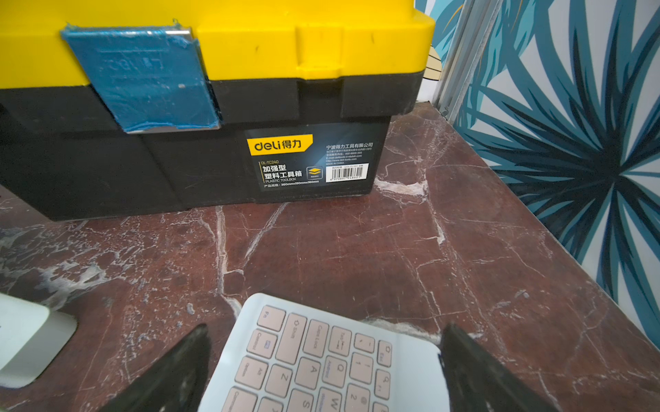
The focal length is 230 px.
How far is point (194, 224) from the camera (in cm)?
23.7
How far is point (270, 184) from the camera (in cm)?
22.8
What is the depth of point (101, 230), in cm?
23.1
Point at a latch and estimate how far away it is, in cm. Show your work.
Location: (142, 75)
Edges: (137, 27), (143, 132)
Size in pixels = √((143 − 137)² + (132 − 27)²) = 105 px
Physical size ≈ 6.0 cm
Depth = focal length × physical size ÷ size in pixels = 230 × 6.0 ÷ 105 = 13.1 cm
